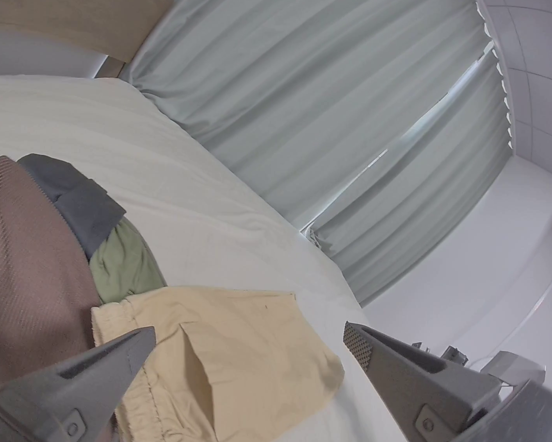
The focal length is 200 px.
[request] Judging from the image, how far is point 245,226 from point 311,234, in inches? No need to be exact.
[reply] 37
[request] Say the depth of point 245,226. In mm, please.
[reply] 642
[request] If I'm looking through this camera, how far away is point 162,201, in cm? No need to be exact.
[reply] 35
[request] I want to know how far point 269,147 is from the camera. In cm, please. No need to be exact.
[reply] 110
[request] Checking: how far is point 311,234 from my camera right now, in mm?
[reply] 1496
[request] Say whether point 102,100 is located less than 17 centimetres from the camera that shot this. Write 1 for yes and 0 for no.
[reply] 0
